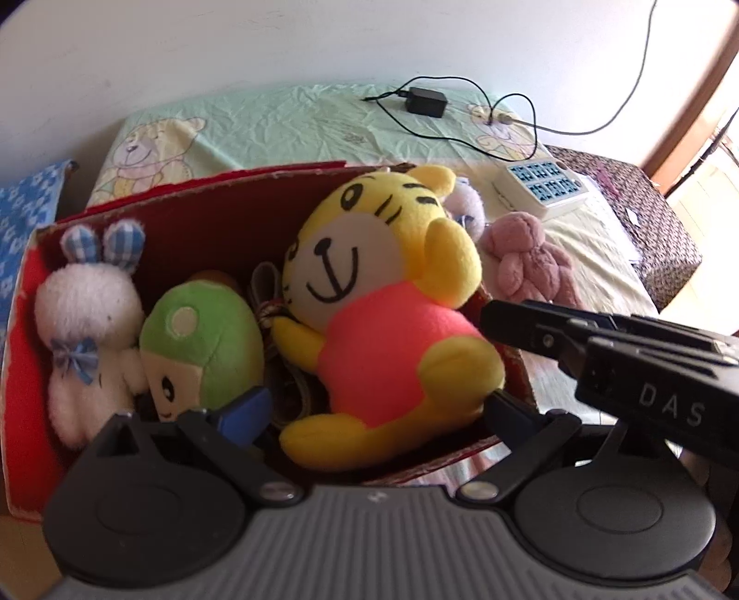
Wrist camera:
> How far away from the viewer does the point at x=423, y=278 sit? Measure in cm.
17.3 cm.
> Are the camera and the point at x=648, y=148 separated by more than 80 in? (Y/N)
N.
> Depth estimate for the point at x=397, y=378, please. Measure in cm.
15.8 cm.
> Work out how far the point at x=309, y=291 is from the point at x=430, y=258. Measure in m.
0.073 m.
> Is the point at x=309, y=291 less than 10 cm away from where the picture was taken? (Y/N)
N.
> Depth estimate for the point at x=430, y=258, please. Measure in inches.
6.7 in.
